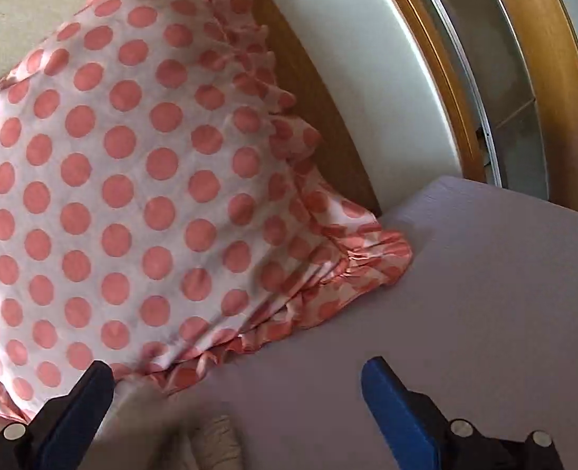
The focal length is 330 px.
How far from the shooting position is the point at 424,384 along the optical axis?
0.18m

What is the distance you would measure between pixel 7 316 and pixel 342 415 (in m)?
0.30

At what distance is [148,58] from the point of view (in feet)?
0.78

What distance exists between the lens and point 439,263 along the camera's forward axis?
10.90 inches

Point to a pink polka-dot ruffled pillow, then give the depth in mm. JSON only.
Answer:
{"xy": [112, 193], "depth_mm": 240}

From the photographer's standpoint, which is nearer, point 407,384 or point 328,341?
point 407,384

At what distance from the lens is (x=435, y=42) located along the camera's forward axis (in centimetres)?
41.8

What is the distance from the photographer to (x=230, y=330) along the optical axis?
0.29m

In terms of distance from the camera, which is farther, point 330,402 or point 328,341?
point 328,341

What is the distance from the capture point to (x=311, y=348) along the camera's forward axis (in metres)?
0.26

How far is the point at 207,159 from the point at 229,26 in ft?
0.57

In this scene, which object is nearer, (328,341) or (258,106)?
(328,341)

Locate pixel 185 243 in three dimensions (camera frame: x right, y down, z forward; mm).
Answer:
(-87, 6, 268)

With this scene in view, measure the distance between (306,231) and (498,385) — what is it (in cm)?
23.6

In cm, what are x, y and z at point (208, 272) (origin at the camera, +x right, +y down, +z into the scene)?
(-7.0, 3.3, 27.6)

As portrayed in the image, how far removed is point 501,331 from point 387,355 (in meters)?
0.09

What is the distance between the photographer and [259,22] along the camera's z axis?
1.094ft

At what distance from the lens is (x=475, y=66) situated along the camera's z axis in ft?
2.52
